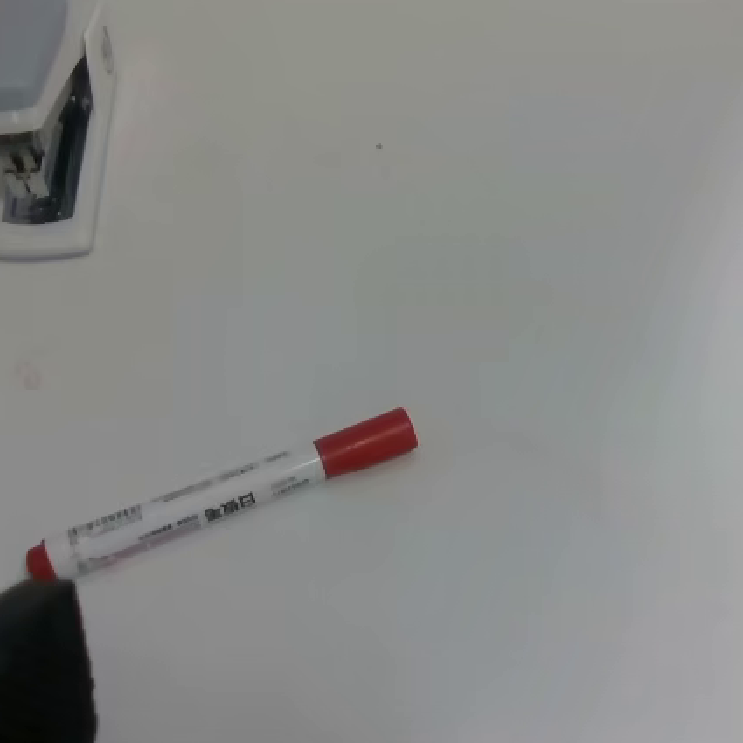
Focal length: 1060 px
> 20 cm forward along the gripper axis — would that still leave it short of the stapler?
Yes
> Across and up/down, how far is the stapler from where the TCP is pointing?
Shift 19.0 cm left and 2.6 cm up.
